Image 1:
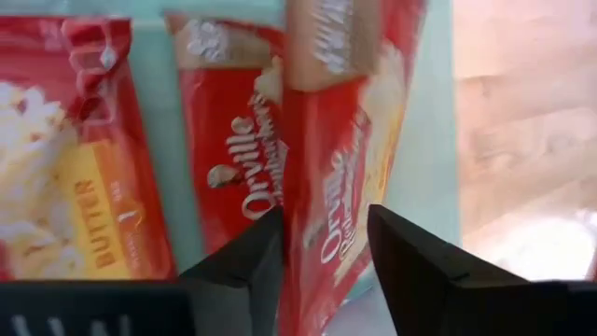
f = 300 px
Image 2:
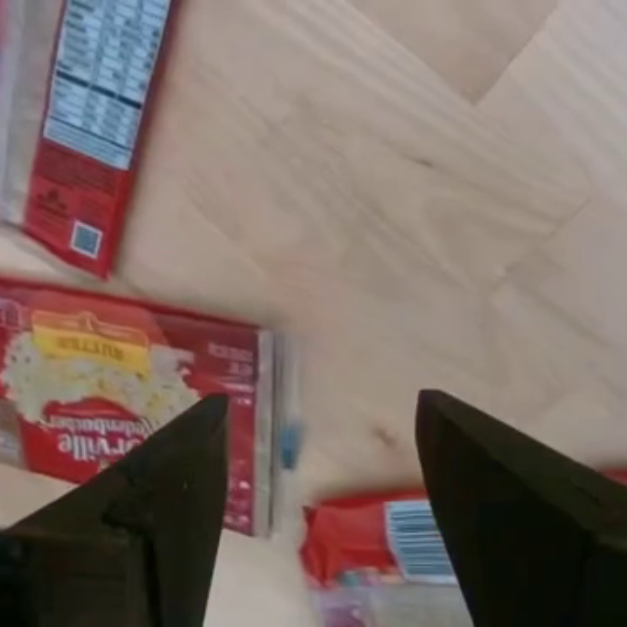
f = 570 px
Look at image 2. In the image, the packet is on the left.
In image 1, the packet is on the left.
